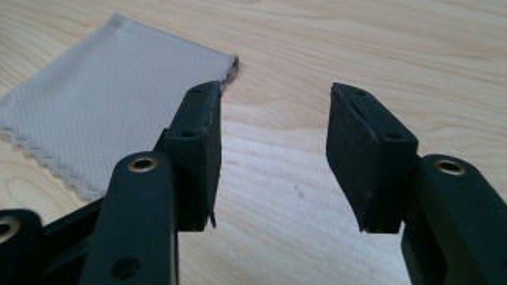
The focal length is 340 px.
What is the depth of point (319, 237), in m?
0.160
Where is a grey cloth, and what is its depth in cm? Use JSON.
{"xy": [86, 114], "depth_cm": 22.4}
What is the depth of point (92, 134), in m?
0.212
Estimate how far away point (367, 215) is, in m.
0.075
